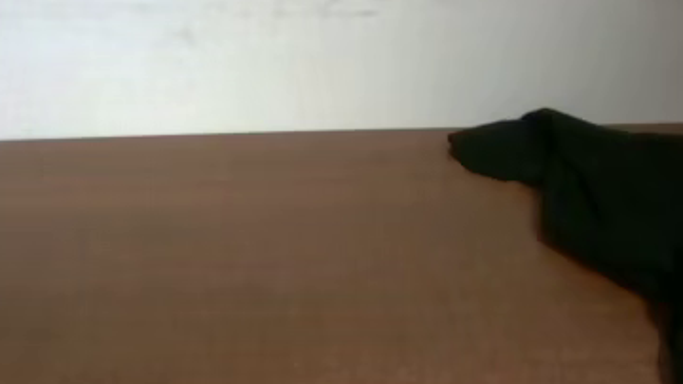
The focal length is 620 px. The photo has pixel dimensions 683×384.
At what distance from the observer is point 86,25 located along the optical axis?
1.823 ft

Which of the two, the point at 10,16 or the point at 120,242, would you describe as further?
the point at 10,16

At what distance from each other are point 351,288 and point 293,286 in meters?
0.038

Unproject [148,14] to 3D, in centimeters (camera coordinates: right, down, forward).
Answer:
(-17.7, -16.2, 55.7)

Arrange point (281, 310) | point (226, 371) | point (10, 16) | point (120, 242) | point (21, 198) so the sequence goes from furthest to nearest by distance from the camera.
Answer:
point (10, 16) → point (21, 198) → point (120, 242) → point (281, 310) → point (226, 371)

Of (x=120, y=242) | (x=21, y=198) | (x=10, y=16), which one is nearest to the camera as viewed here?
(x=120, y=242)

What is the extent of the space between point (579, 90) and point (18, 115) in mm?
556

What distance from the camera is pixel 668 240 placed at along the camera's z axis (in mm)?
404

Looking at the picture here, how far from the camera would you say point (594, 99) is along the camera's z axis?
636 mm

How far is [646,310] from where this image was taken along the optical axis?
0.385m

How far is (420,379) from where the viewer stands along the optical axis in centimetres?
32.9

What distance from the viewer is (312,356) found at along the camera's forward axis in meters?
0.341

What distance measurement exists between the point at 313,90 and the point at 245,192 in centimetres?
14.9

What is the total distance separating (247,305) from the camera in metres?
0.380

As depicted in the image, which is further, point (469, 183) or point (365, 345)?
point (469, 183)

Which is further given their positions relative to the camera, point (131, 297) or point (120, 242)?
point (120, 242)

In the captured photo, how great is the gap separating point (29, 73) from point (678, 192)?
1.869 feet

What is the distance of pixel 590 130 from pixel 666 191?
9.9 cm

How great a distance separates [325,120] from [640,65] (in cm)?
30.8

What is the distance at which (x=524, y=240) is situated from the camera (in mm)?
452

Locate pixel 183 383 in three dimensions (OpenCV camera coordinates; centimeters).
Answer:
(-8.5, 10.2, 32.0)

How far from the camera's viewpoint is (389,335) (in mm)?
359

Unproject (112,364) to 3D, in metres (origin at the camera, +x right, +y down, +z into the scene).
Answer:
(-0.128, 0.096, 0.331)
